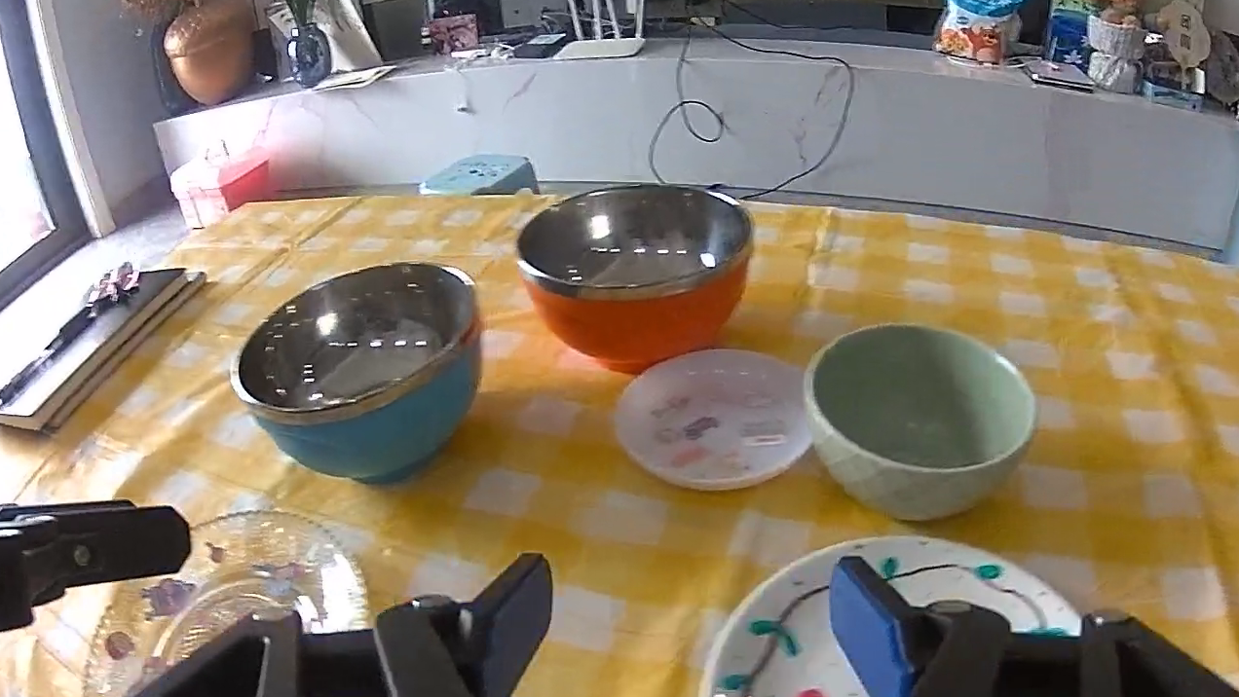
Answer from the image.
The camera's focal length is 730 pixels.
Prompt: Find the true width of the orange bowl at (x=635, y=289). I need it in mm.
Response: 126 mm

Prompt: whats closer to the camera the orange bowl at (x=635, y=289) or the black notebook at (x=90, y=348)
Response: The orange bowl

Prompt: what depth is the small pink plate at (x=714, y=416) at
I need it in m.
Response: 0.372 m

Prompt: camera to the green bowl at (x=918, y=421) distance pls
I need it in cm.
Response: 34.0 cm

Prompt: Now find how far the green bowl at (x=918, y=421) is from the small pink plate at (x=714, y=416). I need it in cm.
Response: 10.2 cm

